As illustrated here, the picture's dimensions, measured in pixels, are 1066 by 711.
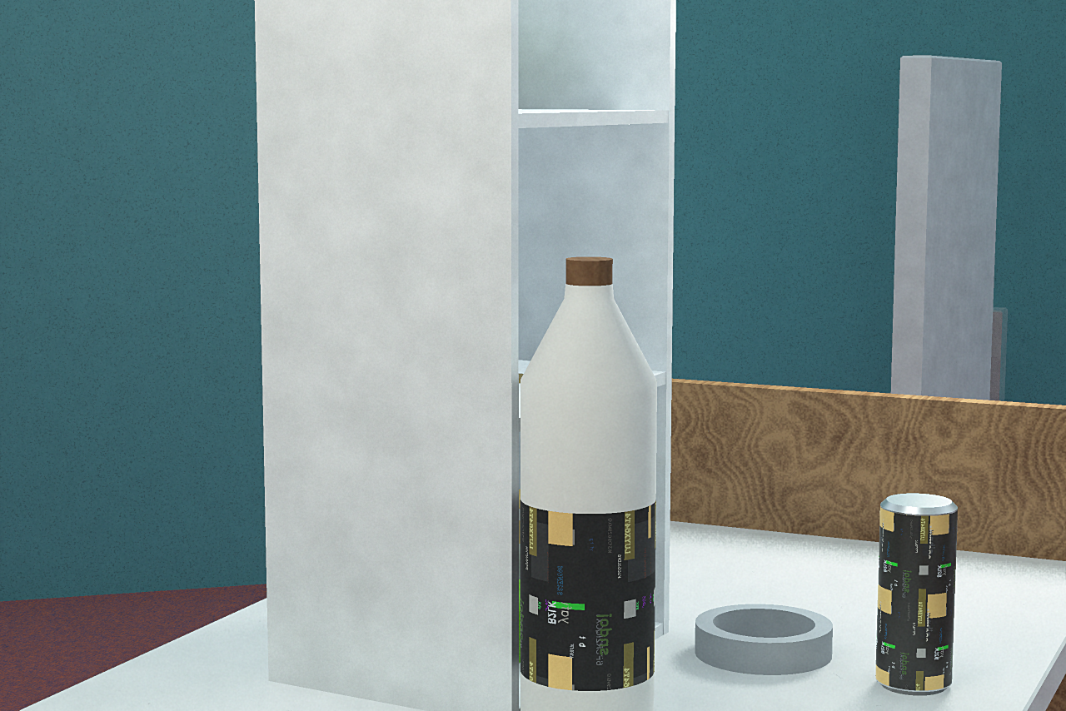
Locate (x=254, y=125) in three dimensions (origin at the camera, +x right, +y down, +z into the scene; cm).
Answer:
(-60.0, -49.6, 397.8)

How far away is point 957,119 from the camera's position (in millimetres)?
3376

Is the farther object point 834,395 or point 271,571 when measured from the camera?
point 834,395

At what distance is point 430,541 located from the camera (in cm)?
123.6

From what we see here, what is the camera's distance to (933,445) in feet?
5.54

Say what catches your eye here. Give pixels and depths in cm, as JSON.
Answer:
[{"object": "bottle", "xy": [588, 507], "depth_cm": 115.5}, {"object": "can", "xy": [916, 594], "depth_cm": 127.2}]

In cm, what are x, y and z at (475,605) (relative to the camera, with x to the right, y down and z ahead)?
(-3.8, 16.6, 122.5)

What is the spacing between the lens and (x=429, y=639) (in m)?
1.25

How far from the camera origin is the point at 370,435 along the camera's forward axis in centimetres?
124.9

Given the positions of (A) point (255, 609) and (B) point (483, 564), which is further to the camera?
(A) point (255, 609)

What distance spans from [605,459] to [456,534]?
0.434ft

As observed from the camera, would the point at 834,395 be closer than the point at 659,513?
No

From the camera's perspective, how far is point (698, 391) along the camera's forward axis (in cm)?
177.8

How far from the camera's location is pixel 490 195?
46.46 inches

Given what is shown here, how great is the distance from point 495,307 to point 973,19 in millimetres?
3439

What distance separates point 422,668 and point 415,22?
1.417ft

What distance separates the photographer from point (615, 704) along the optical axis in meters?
1.18

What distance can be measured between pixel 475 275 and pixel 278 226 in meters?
0.16
